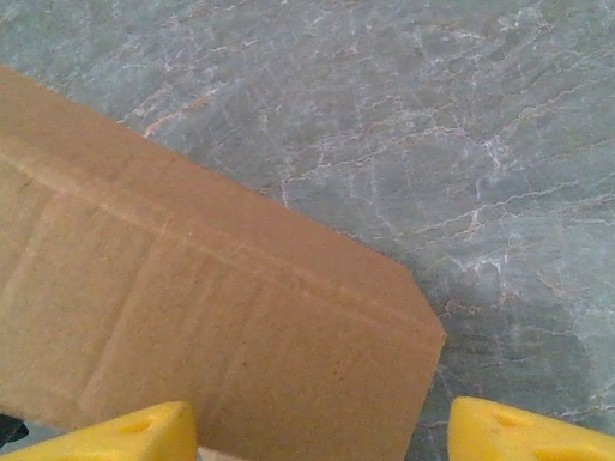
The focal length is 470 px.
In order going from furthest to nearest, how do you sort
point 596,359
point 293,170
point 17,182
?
point 293,170 → point 596,359 → point 17,182

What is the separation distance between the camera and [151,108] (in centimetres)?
42.9

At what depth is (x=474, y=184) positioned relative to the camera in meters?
0.289

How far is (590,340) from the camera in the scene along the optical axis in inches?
9.70

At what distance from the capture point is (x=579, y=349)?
9.77 inches

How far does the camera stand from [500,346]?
0.266 m

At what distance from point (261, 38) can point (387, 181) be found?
0.552ft

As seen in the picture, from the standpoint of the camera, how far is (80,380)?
0.338 ft

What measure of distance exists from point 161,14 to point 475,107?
310mm

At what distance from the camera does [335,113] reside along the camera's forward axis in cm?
34.2

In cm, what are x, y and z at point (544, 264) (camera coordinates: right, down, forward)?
(13.6, 1.9, 26.3)

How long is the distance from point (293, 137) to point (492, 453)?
0.305 m

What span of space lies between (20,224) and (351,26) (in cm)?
30.5

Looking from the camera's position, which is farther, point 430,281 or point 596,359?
point 430,281

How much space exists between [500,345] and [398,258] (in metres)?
0.080

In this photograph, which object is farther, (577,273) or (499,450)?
(577,273)

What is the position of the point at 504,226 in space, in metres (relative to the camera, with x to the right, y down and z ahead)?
(0.117, -0.002, 0.277)

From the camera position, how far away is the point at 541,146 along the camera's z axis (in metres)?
0.275

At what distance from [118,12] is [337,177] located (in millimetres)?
311

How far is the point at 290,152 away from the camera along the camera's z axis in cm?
35.4

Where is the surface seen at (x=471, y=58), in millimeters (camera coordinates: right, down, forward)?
(106, -112, 303)

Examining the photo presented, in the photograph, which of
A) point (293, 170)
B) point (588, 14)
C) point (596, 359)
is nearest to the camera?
point (596, 359)

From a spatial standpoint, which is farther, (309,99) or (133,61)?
(133,61)
